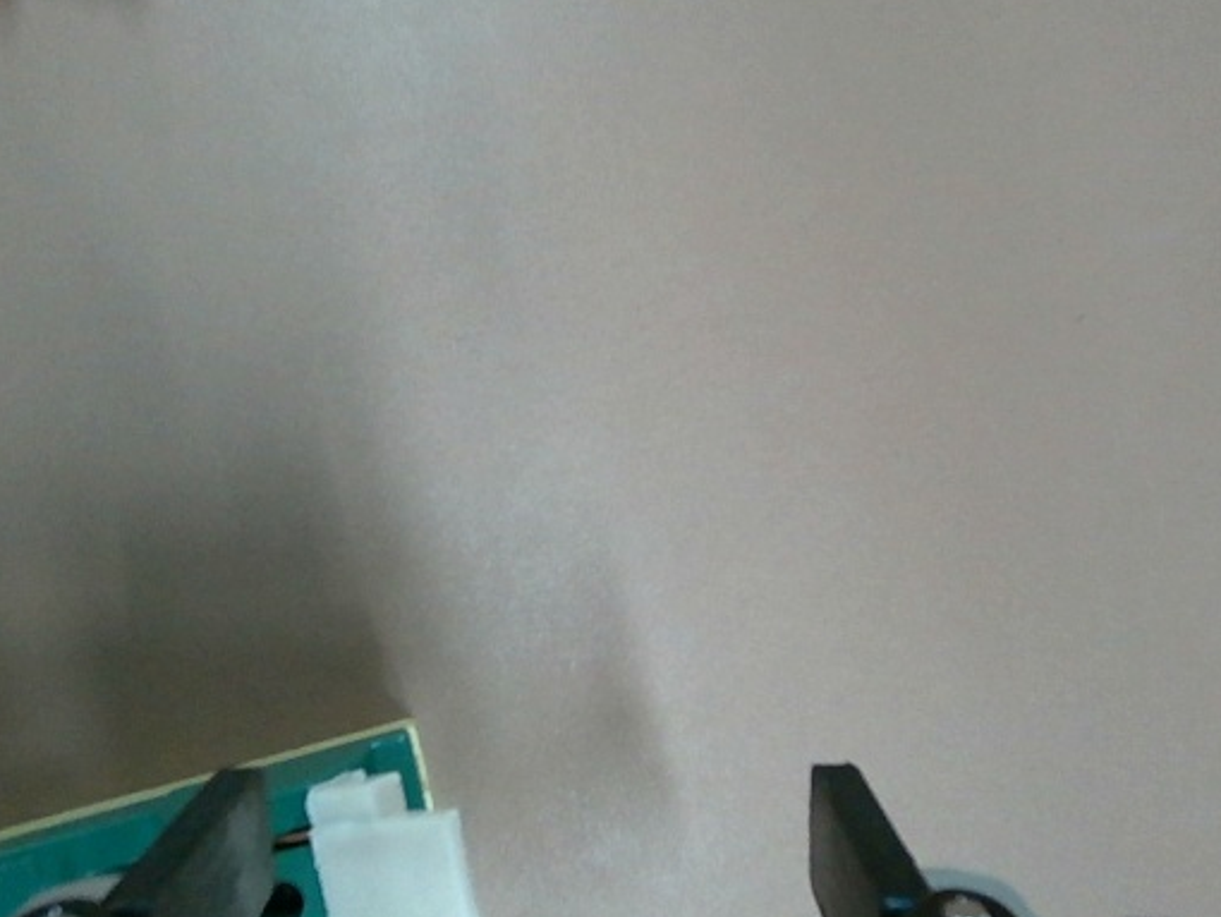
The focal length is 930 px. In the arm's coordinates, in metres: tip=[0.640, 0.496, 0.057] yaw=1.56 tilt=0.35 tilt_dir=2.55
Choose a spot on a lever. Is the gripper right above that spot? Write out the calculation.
Lever: at (389, 889)
Going straight down, the gripper lands at: (499, 758)
Offset right in the image ≈ -0.025 m
Offset up in the image ≈ -0.014 m
Image right, in the arm's axes = (cos(yaw), sin(yaw)) = (cos(1.56), sin(1.56)) = (0.011, 1.000)
Image up, in the arm's axes = (-sin(yaw), cos(yaw)) = (-1.000, 0.011)
Move = offset right · image right + offset up · image up = -0.025 · (0.011, 1.000) + (-0.014) · (-1.000, 0.011) = (0.014, -0.025) m
Target = tip + move = (0.640, 0.496) + (0.014, -0.025) = (0.654, 0.471) m
Distance to move = √(0.014² + (-0.025)²) = 0.029 m
Lined up (within 0.02 m)? 0.029 ≥ 0.02, so no
